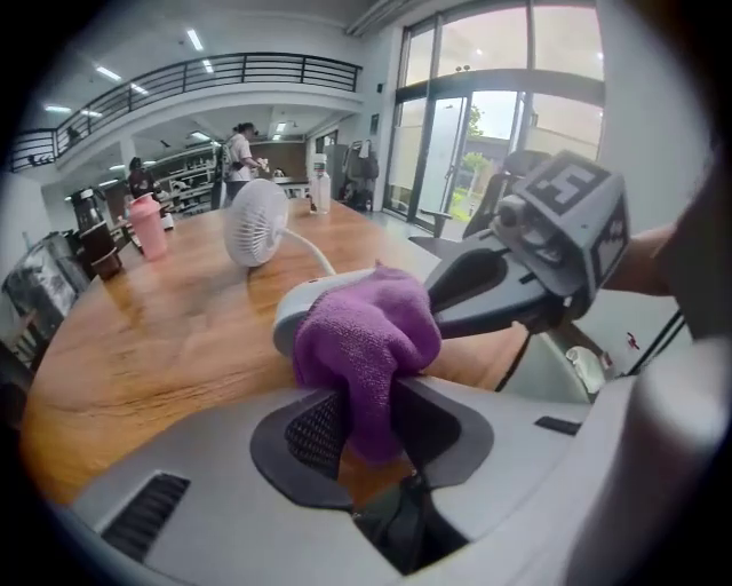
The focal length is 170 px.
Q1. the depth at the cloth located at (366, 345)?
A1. Around 3.4 inches.

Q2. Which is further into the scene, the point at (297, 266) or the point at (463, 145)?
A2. That's the point at (463, 145).

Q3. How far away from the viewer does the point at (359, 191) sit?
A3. It's 137.0 inches away.

